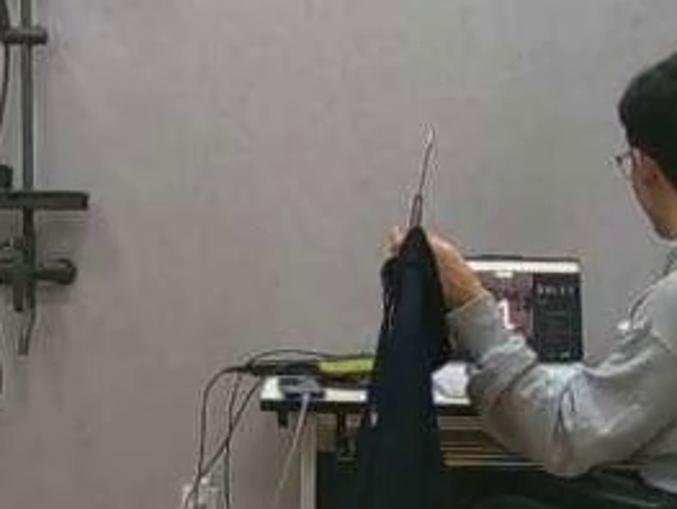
Range to the surface at (x=498, y=224) in m? Answer in JSON.
=> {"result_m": 2.36}
depth from camera for the surface at (x=88, y=410)
Answer in m. Answer in JSON.
=> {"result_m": 2.35}
Compute the depth of the surface at (x=593, y=245) in camera coordinates. Answer in m. Answer in JSON.
=> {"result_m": 2.36}
Under 3 meters from the camera, the surface at (x=315, y=430)? Answer in JSON.
=> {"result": true}
depth of the surface at (x=212, y=111)
Answer in m. Answer in JSON.
=> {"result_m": 2.34}
How far do you reckon the surface at (x=315, y=430) is from the surface at (x=585, y=52) in m? Answer in JSON.
=> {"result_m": 1.04}
From the camera's point of view, is the surface at (x=585, y=52) more than 5 meters away? Answer in JSON.
=> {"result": false}
Give me the depth of the surface at (x=557, y=24). Answer in m. Answer in JSON.
=> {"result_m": 2.35}
